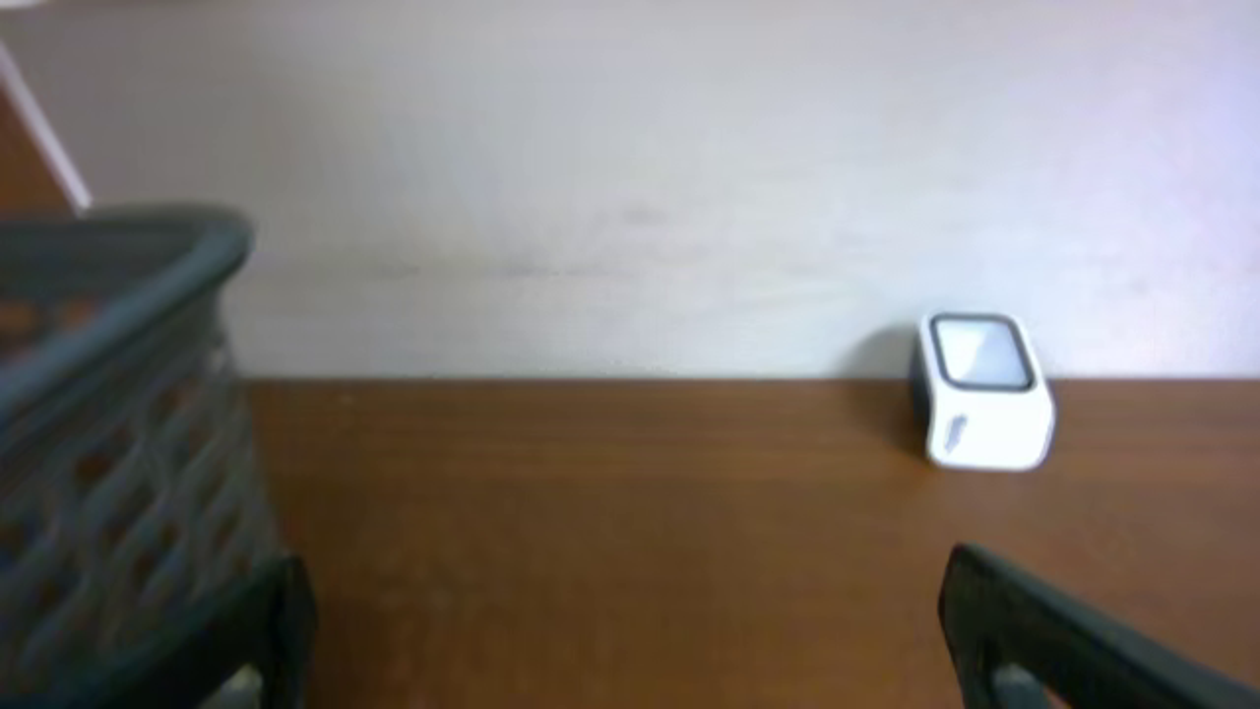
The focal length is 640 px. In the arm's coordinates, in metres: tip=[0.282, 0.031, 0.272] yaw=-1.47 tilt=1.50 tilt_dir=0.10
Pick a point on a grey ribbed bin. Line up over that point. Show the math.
Grey ribbed bin: pixel (138, 522)
Where the gripper would land: below the image
Gap right in the image ≈ -0.173 m
Gap up in the image ≈ 0.093 m
Image right, in the arm's axes = (cos(yaw), sin(yaw)) = (cos(-1.47), sin(-1.47)) = (0.101, -0.995)
Image up, in the arm's axes = (-sin(yaw), cos(yaw)) = (0.995, 0.101)
Move = gap right * image right + gap up * image up = -0.173 * (0.101, -0.995) + 0.093 * (0.995, 0.101) = (0.075, 0.182) m
New position = tip + move = (0.282, 0.031) + (0.075, 0.182) = (0.357, 0.213) m
Length of the move = sqrt(0.075^2 + 0.182^2) = 0.197 m
Lined up before moving (within 0.02 m)? 0.197 >= 0.02, so no
